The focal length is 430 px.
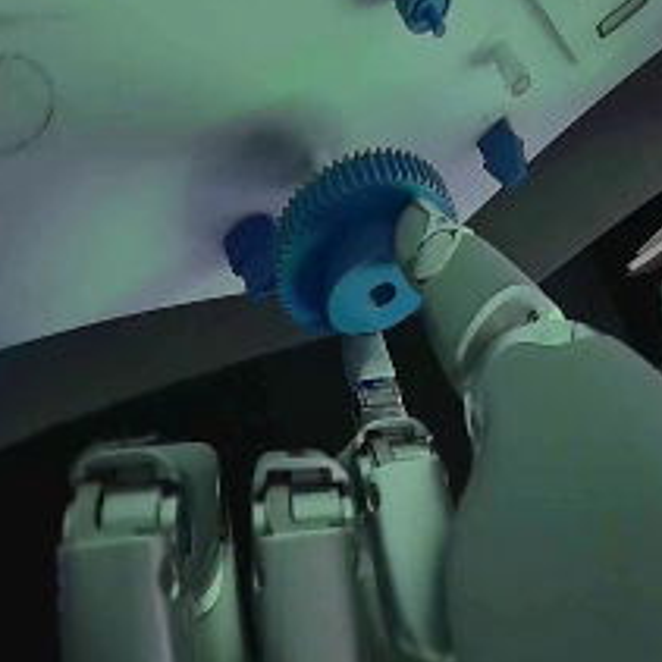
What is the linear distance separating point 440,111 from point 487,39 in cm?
3.3

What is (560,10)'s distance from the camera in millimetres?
120

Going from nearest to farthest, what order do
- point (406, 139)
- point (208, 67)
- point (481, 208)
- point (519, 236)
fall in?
point (208, 67), point (406, 139), point (481, 208), point (519, 236)

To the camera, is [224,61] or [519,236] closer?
[224,61]

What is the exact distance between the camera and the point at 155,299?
182 millimetres

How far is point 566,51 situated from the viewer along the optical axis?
152 millimetres

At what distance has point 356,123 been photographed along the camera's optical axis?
153mm

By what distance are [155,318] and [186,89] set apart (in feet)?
0.367

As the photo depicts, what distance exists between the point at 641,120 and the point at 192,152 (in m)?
0.295

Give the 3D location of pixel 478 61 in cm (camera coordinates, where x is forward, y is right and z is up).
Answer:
(14.4, 4.9, 8.4)

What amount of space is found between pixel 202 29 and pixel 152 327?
13.4cm

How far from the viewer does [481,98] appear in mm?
165

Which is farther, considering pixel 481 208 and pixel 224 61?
pixel 481 208

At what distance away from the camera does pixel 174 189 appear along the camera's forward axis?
13.8 cm

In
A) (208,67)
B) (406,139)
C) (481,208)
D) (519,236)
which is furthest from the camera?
(519,236)

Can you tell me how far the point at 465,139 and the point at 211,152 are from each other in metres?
0.117

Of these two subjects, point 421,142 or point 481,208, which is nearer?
point 421,142

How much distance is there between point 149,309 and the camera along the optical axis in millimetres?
184

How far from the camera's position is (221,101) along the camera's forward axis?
0.119m

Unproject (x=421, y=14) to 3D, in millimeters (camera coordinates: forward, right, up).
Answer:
(99, 19, 66)

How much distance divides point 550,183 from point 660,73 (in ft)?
0.363

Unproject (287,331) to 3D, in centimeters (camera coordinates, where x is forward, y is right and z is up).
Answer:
(30.7, -3.1, 0.0)

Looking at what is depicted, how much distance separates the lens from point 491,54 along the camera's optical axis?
0.143 m
